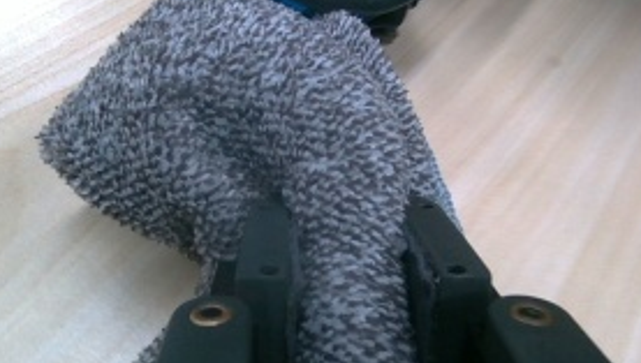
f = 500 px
line length the cloth at <241, 123> to the surface at <350, 126> ... 1.8 cm.
the cloth at <241, 123> distance from lens ... 8.4 cm.
the surface at <628, 227> camera depth ... 17.5 cm.
